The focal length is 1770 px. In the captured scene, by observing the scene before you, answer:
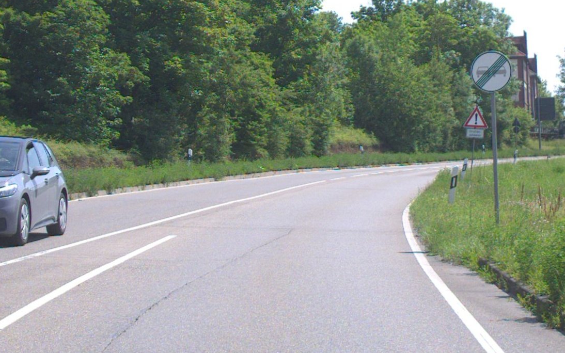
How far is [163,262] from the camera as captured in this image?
72.7 feet

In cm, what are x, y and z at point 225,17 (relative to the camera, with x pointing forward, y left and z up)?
(7427, 239, 665)

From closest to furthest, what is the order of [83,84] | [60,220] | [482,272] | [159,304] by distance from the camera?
[159,304] → [482,272] → [60,220] → [83,84]

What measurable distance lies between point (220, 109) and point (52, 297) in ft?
197

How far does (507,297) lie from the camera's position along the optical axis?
17800 millimetres

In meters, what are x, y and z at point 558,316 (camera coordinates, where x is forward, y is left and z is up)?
(14.85, -2.31, -1.16)

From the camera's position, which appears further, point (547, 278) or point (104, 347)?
point (547, 278)

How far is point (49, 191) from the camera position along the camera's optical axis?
2557 cm

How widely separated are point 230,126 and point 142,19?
6690 mm

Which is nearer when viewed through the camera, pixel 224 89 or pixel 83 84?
pixel 83 84

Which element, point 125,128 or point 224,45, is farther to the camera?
point 224,45

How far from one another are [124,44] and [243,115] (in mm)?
8904

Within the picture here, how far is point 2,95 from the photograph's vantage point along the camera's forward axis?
6548 cm

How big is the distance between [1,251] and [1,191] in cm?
144

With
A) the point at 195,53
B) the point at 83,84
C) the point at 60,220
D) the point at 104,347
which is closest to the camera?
the point at 104,347

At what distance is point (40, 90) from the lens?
68.6 meters

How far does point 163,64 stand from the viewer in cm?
7231

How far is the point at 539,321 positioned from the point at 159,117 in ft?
188

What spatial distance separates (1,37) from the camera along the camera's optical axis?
216ft

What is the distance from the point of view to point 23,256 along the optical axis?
23.0 m

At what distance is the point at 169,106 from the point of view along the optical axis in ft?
253

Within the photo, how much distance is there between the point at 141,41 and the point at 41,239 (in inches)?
1890

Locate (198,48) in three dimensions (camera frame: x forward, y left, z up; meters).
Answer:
(75.15, 3.58, 5.42)
